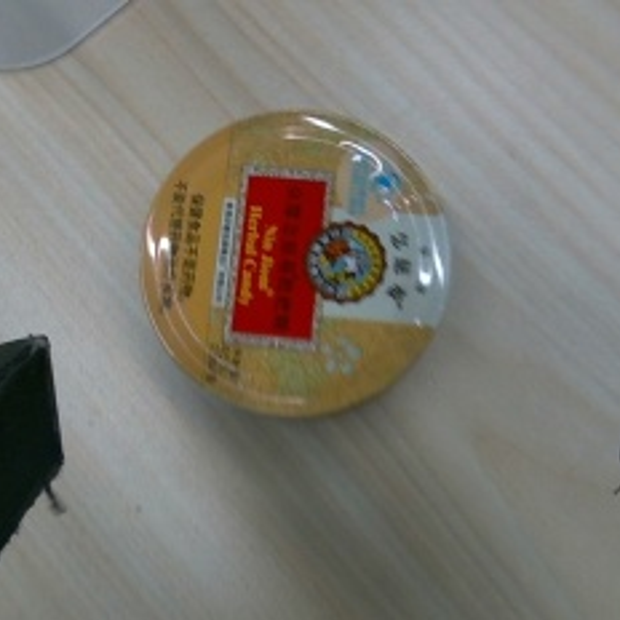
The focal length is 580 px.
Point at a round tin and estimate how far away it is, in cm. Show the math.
Position in the image: (297, 260)
Edge pixels: (145, 264), (447, 264)
Size in the image = 447 - 145 = 302 px
Actual size ≈ 7.1 cm
Depth = focal length * actual size / size in the image = 580 * 7.1 / 302 = 13.6 cm
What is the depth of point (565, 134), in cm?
15.1
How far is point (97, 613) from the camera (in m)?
0.146
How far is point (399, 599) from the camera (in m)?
0.142
